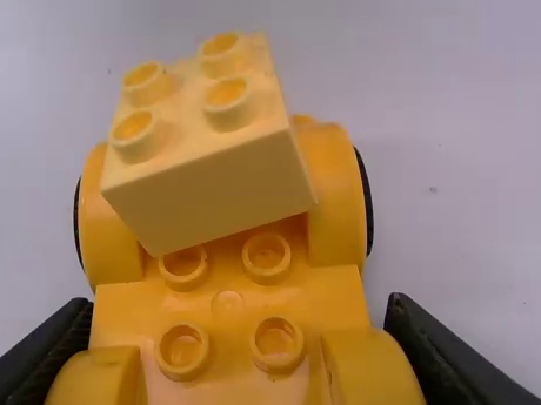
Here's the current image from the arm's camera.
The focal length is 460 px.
vertical gripper-frame offset to the pale yellow block @ (211, 175)? A rough figure will do.
4 cm up in the wrist view.

